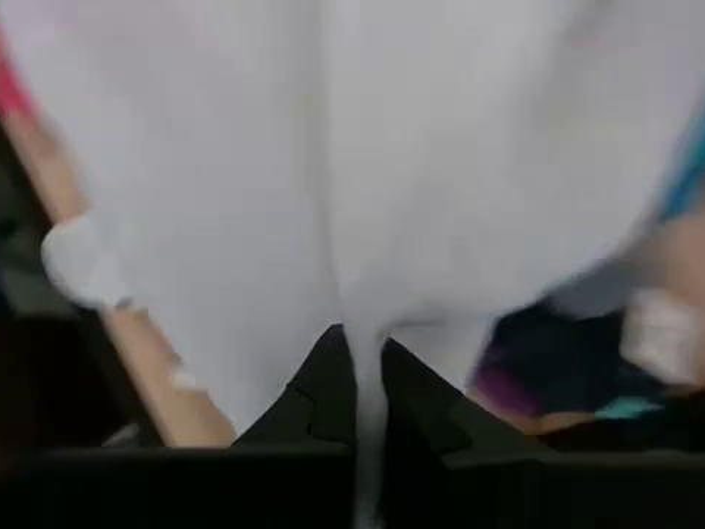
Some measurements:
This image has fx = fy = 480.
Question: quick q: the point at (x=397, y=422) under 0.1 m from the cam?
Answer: Yes

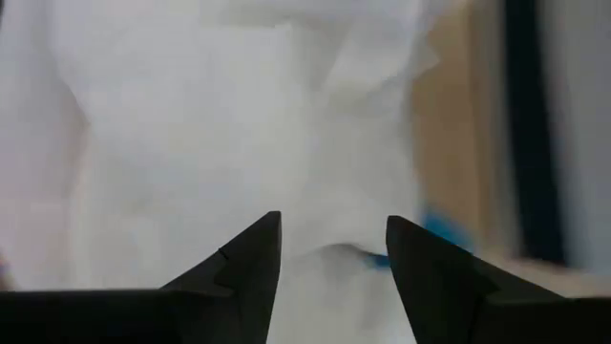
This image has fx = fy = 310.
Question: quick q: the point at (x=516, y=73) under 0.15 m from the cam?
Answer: No

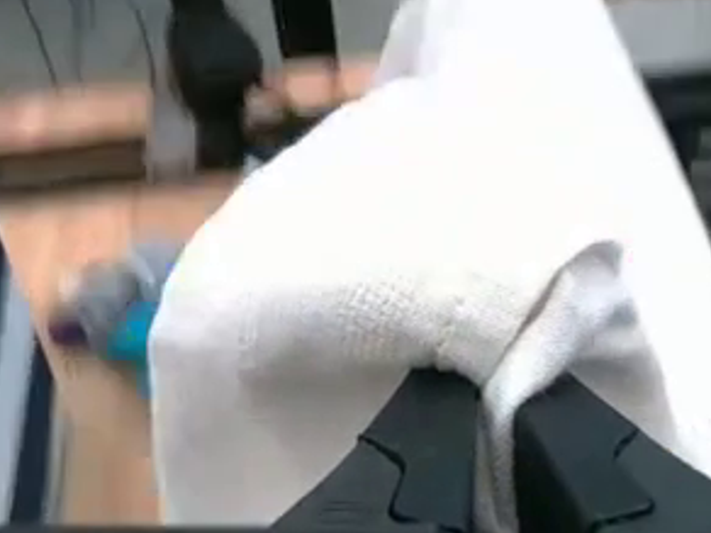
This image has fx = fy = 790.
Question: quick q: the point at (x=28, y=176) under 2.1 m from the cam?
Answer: Yes

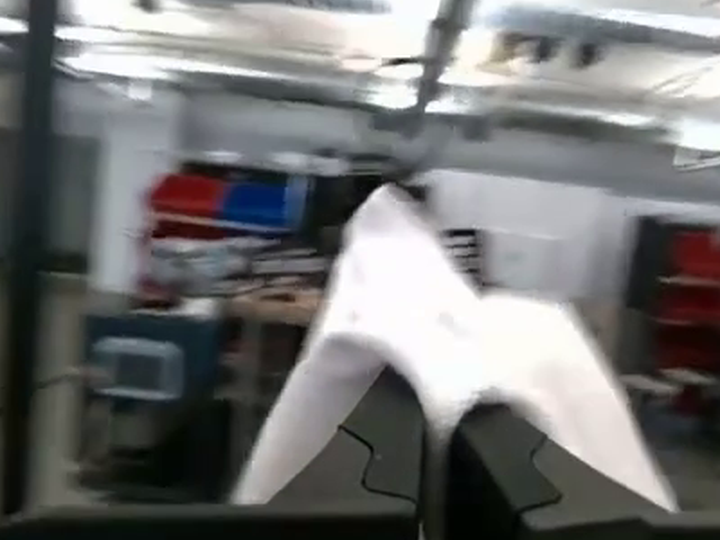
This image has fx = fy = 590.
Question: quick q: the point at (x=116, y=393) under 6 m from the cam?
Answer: Yes

